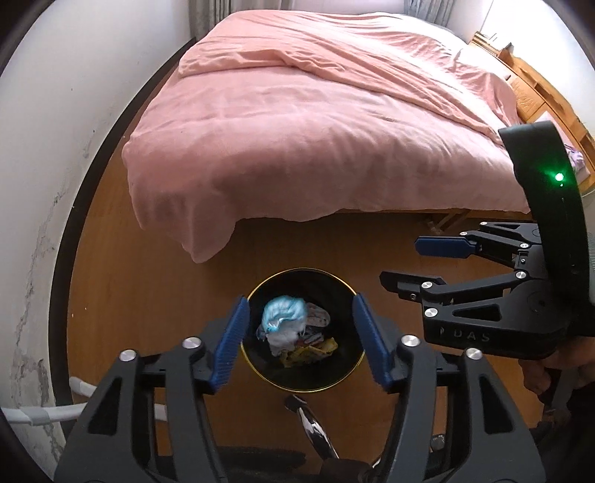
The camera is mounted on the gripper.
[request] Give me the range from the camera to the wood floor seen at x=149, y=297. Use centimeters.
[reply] 59.6
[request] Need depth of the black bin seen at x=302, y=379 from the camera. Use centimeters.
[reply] 43.7
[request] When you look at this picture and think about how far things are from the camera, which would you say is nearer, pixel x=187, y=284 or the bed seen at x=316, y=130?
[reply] bed seen at x=316, y=130
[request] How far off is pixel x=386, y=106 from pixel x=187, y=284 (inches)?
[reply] 29.8
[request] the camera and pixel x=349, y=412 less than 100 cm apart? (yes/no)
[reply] Yes
